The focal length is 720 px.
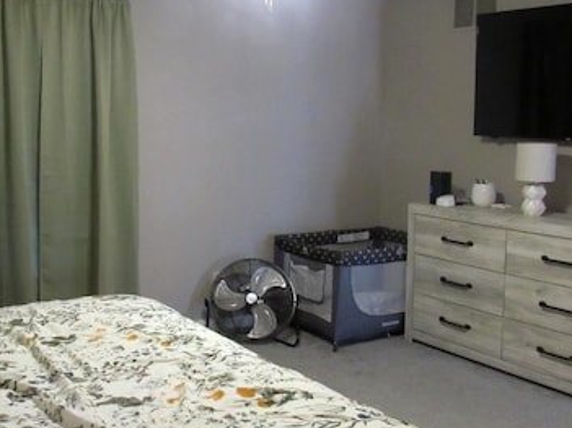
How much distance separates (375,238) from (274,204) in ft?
2.61

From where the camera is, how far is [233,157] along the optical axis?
182 inches

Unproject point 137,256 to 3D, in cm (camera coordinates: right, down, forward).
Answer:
(-88, 25, 421)

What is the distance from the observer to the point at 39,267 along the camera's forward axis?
3869mm

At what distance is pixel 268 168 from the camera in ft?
15.7

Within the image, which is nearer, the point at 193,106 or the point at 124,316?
the point at 124,316

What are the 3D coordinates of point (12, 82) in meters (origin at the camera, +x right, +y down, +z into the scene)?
(-1.44, -0.70, 3.66)

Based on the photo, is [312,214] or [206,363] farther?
[312,214]

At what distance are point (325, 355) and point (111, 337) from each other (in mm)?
2128

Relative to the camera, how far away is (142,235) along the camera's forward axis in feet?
14.1

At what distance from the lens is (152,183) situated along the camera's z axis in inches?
169

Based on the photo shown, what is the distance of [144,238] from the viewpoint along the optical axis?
14.1ft

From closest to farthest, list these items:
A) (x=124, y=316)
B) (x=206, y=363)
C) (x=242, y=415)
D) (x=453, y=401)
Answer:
(x=242, y=415), (x=206, y=363), (x=124, y=316), (x=453, y=401)

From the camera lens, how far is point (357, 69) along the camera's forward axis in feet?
16.9

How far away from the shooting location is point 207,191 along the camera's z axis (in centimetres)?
454

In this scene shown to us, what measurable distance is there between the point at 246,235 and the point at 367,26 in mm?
1726

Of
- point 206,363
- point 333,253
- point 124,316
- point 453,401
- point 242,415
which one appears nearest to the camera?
point 242,415

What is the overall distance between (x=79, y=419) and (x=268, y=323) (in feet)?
8.97

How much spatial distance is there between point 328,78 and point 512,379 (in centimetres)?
228

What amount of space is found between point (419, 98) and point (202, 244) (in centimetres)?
181

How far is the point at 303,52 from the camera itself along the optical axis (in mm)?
4864

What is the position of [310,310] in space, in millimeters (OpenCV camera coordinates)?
(146, 597, 4542)

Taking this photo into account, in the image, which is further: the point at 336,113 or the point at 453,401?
the point at 336,113
